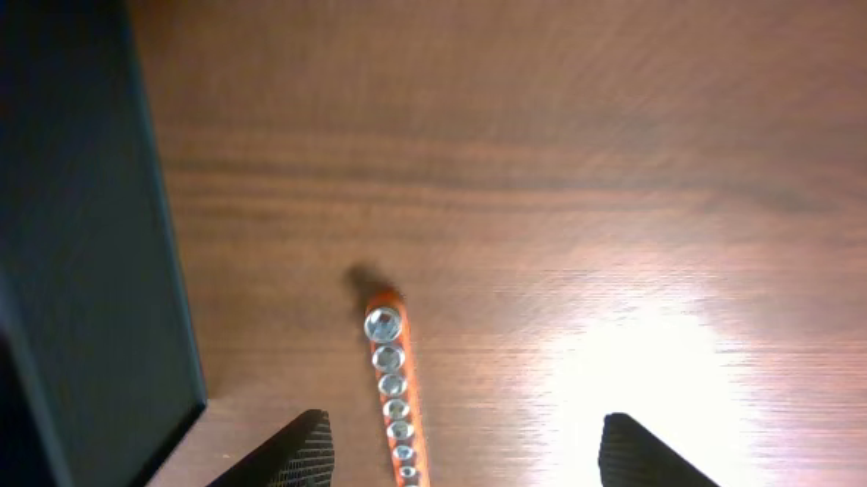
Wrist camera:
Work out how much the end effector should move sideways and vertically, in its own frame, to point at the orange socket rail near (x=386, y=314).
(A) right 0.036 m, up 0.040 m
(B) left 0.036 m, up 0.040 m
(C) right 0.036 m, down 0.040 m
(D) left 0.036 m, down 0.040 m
(D) left 0.036 m, down 0.040 m

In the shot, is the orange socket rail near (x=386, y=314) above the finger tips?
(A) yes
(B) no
(A) yes

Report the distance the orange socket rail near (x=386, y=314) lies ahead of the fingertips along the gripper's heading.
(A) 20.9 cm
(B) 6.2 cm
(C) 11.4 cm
(C) 11.4 cm

